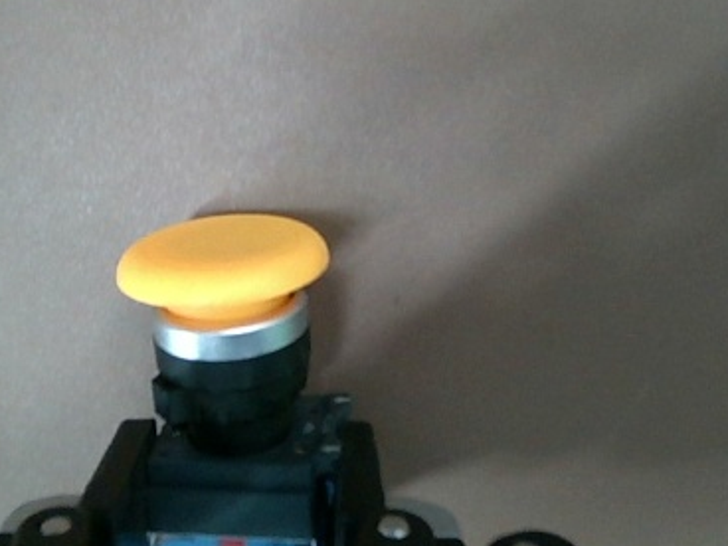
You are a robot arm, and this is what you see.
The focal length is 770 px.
The yellow button at (230, 268) — real length? -> 0.037m
Need depth of the yellow button at (230, 268) from the camera. -> 0.133m
